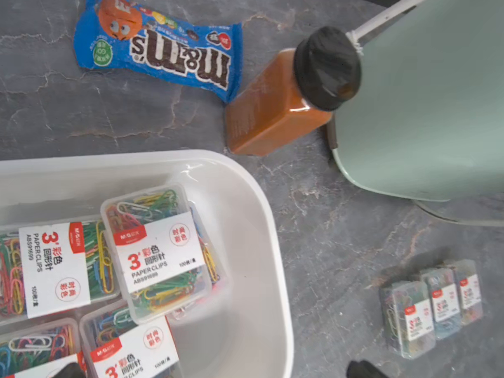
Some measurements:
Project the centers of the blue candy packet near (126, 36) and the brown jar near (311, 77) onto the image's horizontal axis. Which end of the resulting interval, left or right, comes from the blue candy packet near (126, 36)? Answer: Left
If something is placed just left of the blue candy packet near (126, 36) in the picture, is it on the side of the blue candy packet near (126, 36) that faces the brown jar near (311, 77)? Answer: No
